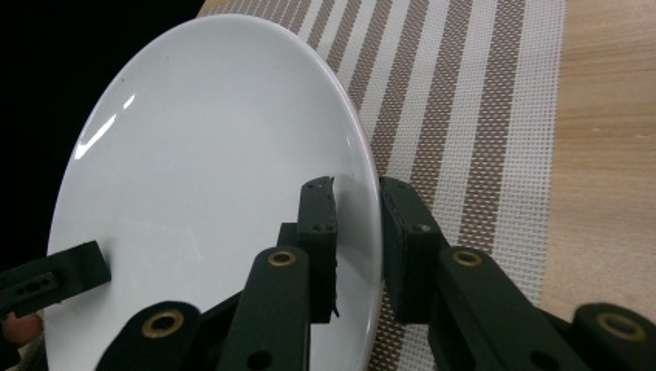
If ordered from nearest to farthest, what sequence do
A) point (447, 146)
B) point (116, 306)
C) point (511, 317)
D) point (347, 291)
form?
point (511, 317) → point (347, 291) → point (447, 146) → point (116, 306)

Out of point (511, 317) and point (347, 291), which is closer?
point (511, 317)

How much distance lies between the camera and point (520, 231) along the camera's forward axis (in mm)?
110

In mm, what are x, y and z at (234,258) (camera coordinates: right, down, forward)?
(-40, 32, 146)

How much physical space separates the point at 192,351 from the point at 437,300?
48 millimetres

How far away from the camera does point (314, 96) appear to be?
11.0cm

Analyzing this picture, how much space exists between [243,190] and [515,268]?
0.355 ft

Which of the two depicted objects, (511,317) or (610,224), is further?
(610,224)

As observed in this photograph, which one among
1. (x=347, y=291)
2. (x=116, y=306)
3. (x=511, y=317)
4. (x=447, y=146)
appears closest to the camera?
(x=511, y=317)

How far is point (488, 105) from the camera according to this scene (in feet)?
0.441

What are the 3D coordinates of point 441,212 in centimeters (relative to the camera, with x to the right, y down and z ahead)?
(4.3, 1.0, 12.6)

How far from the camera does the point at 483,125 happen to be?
13.2cm

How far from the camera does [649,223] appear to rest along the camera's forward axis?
0.309ft

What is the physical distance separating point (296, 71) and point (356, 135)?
0.039m

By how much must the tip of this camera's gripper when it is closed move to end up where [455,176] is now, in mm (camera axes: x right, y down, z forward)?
(41, -10, 17)

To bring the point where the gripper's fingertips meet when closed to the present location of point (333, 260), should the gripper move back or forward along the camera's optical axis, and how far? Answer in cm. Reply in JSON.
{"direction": "back", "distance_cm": 4.1}

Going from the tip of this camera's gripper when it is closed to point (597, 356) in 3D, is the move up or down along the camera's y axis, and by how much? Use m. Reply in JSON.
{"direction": "down", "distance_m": 0.019}

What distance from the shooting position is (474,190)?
0.404 feet

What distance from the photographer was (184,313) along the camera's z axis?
2.15 inches

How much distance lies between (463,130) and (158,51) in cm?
15.3

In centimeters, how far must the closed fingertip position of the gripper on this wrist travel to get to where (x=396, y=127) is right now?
5.7

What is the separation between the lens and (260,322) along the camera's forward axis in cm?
5.2

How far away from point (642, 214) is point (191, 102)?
0.600 ft

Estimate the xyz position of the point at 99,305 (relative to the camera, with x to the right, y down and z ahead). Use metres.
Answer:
(-0.123, 0.065, 0.180)

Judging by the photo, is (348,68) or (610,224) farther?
(348,68)

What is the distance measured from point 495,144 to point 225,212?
11.8cm

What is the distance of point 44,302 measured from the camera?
0.531 ft
